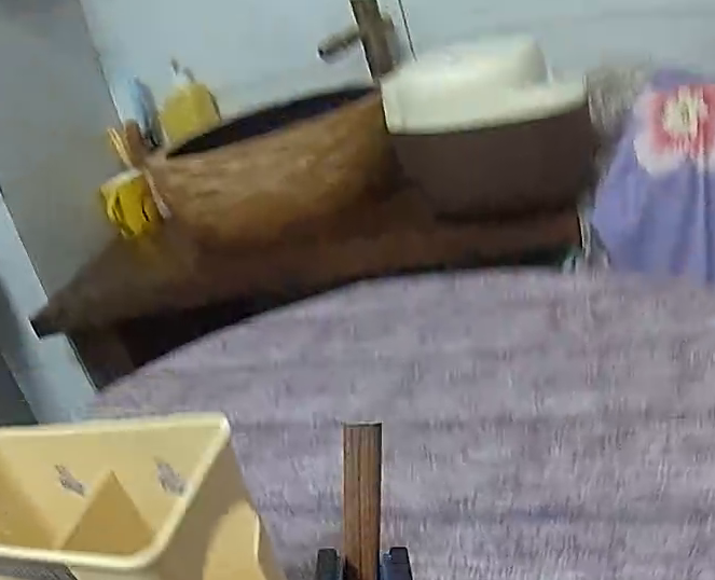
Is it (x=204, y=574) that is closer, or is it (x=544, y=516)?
(x=204, y=574)

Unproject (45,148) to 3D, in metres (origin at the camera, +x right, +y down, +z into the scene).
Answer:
(-0.528, -0.260, 1.037)

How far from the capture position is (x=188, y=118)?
1171 mm

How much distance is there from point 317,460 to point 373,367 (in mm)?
111

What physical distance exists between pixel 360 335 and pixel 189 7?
34.26 inches

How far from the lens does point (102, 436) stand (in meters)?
0.257

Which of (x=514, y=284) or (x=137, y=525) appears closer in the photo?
(x=137, y=525)

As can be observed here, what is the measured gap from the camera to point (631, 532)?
313mm

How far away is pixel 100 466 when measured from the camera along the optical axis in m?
0.263

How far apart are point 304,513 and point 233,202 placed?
0.529 metres

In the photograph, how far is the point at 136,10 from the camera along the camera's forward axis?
1159 millimetres

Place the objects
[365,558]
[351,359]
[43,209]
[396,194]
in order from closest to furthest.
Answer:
[365,558]
[351,359]
[396,194]
[43,209]

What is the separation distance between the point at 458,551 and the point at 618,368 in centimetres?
18.8

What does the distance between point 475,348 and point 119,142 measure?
96.3 cm

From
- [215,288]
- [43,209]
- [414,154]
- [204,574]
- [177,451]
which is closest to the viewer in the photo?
[204,574]

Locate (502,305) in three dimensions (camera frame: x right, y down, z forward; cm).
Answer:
(12.4, 1.2, 56.2)

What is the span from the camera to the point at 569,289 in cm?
55.3

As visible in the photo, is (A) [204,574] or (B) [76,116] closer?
(A) [204,574]

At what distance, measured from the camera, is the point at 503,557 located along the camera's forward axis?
32.5 centimetres

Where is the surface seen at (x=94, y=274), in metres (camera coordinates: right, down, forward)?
(-0.426, -0.036, 1.025)

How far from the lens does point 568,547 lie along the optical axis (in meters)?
0.318

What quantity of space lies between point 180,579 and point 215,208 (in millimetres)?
710

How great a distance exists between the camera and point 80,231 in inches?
43.36
